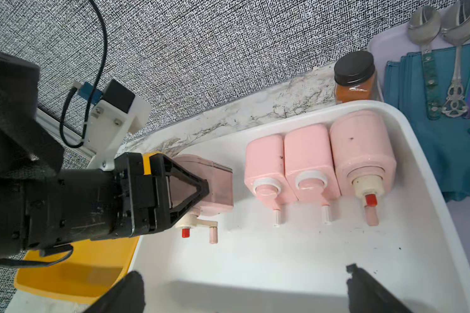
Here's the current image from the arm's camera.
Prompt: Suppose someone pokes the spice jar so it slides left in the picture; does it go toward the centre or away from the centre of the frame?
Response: toward the centre

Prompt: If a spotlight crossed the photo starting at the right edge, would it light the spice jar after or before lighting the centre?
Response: before

